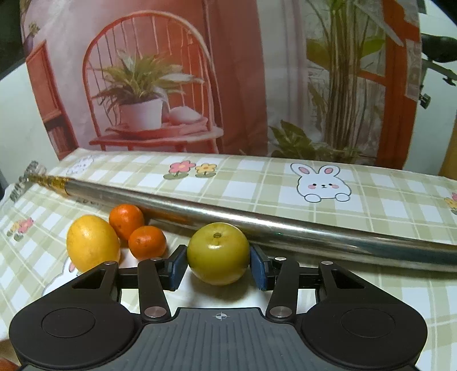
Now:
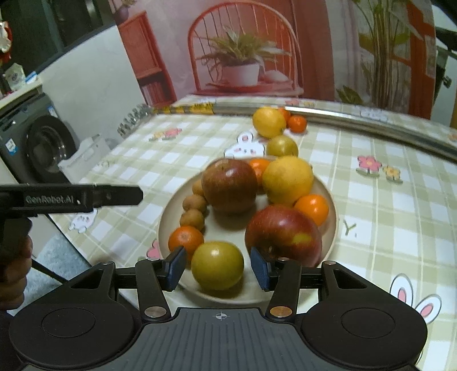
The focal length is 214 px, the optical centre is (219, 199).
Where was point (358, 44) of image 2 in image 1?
[305, 57]
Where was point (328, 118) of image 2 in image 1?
hidden
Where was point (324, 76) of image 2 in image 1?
[251, 109]
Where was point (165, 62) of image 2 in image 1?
[64, 103]
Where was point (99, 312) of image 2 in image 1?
on the gripper
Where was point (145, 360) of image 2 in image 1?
on the gripper
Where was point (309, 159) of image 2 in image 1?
hidden
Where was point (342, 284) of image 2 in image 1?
on the gripper
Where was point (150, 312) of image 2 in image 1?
on the gripper
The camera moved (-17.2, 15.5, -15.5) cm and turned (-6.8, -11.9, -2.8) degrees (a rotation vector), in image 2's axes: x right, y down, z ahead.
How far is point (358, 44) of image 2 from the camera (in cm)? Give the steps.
Same point in image 1: (305, 57)
Lens distortion: too large to triangulate
Depth ≈ 41.6 cm
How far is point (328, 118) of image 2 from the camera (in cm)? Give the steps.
Same point in image 1: hidden, so can't triangulate
Depth ≈ 34.4 cm
